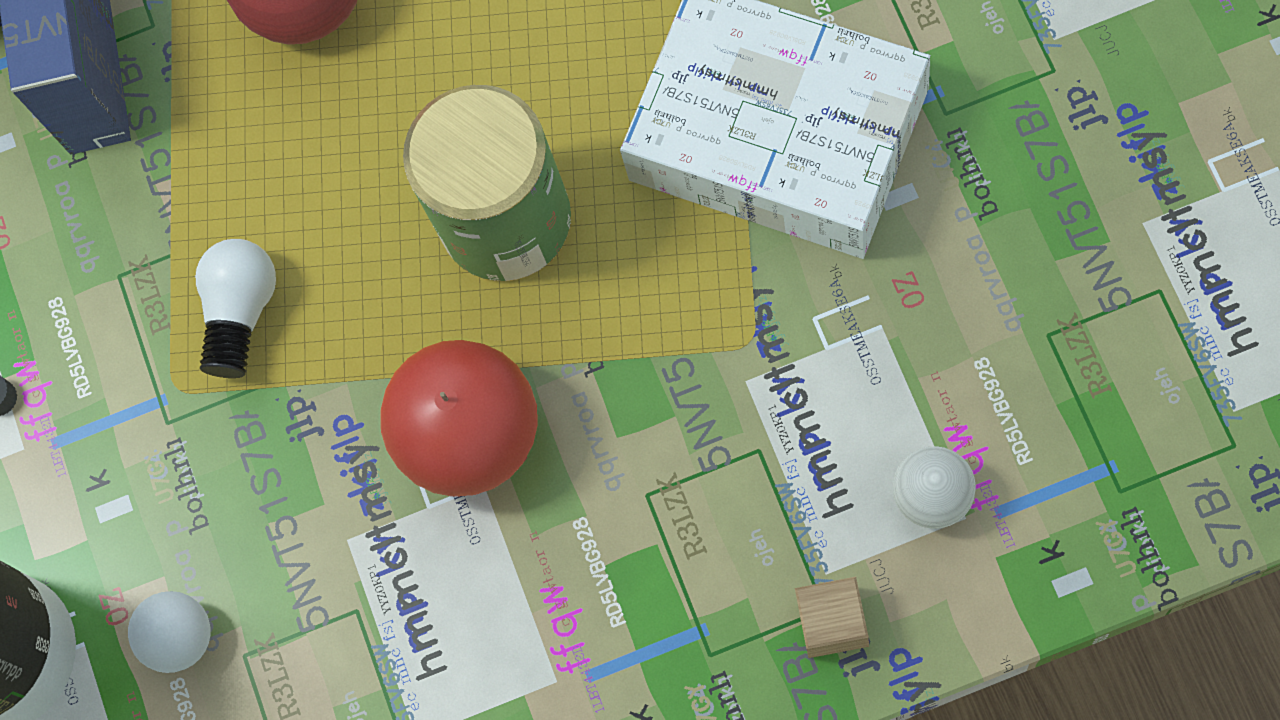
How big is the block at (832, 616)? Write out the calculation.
Real size ≈ 3.6 cm
Edges: (825, 582), (839, 651)
Apparent size = sqrt((839 - 825)^2 + (651 - 582)^2) = 70 px
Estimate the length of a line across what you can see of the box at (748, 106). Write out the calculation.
Real size ≈ 14.2 cm
Edges: (651, 74), (901, 158)
Apparent size = sqrt((901 - 651)^2 + (158 - 74)^2) = 264 px
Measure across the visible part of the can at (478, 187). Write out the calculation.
Real size ≈ 7.1 cm
Edges: (427, 214), (550, 152)
Apparent size = sqrt((550 - 427)^2 + (214 - 152)^2) = 138 px
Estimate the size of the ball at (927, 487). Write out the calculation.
Real size ≈ 4.2 cm
Edges: (893, 492), (974, 482)
Apparent size = sqrt((974 - 893)^2 + (492 - 482)^2) = 82 px
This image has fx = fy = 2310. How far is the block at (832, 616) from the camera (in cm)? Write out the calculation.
Depth = focal length * real size / apparent size = 2310 * 3.6 / 70 = 118.8 cm
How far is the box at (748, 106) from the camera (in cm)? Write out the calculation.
Depth = focal length * real size / apparent size = 2310 * 14.2 / 264 = 124.2 cm
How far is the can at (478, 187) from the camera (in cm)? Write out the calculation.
Depth = focal length * real size / apparent size = 2310 * 7.1 / 138 = 118.8 cm
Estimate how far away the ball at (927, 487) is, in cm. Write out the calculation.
Depth = focal length * real size / apparent size = 2310 * 4.2 / 82 = 118.3 cm
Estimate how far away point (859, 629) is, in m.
1.173
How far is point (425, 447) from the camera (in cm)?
118.4
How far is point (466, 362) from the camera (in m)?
1.193
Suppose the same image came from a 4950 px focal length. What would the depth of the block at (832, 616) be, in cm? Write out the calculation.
Depth = focal length * real size / apparent size = 4950 * 3.6 / 70 = 254.6 cm
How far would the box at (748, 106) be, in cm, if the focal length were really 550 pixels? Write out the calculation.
Depth = focal length * real size / apparent size = 550 * 14.2 / 264 = 29.6 cm
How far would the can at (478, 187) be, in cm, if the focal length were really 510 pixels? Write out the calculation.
Depth = focal length * real size / apparent size = 510 * 7.1 / 138 = 26.2 cm
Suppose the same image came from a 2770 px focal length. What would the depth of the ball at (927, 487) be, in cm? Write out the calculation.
Depth = focal length * real size / apparent size = 2770 * 4.2 / 82 = 141.9 cm
